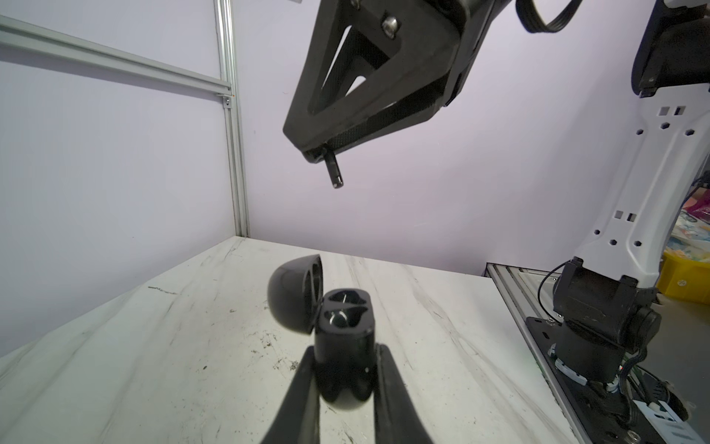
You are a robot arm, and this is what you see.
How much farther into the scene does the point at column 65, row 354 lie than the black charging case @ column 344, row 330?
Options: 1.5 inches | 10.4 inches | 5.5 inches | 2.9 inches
10.4 inches
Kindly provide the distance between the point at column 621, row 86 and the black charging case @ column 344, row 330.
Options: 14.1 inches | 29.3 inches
29.3 inches
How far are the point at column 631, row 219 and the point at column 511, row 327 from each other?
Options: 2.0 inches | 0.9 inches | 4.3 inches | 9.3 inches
9.3 inches
